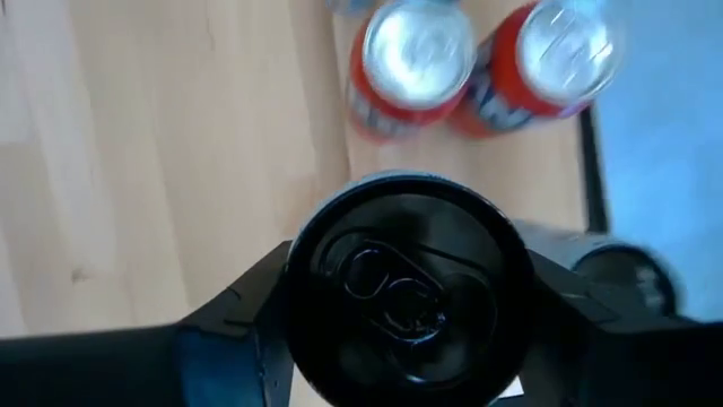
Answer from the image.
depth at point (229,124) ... 335 mm
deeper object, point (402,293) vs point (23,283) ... point (23,283)
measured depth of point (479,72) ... 211 mm
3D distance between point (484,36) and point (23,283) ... 456 mm
